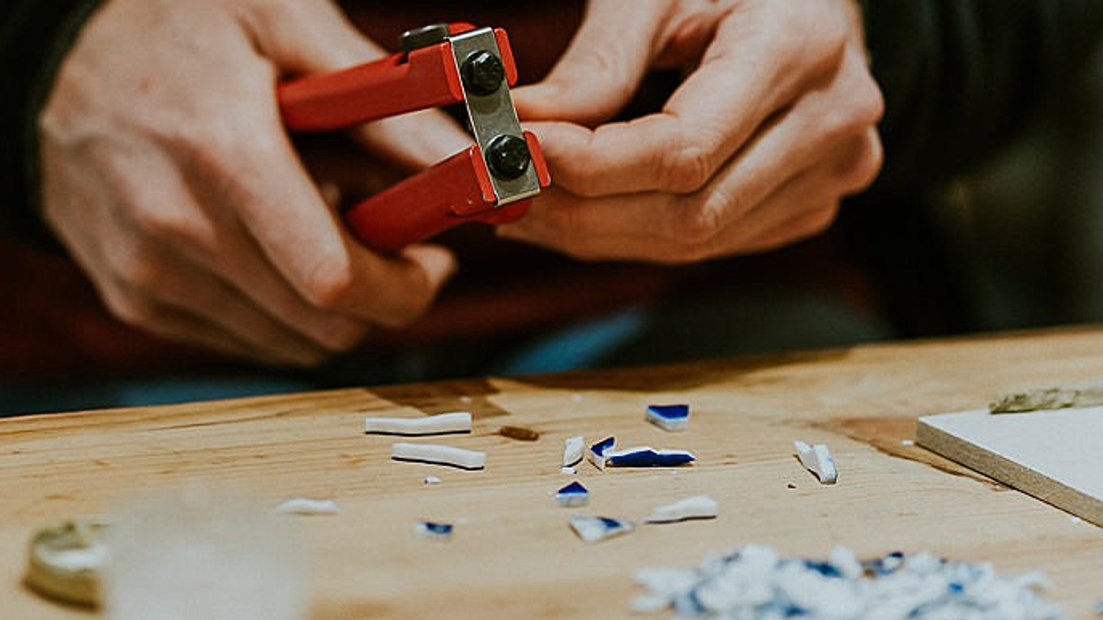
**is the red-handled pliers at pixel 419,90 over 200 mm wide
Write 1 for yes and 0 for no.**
0

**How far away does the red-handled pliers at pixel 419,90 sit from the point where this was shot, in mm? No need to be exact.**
In this image, the depth of the red-handled pliers at pixel 419,90 is roughly 1050 mm.

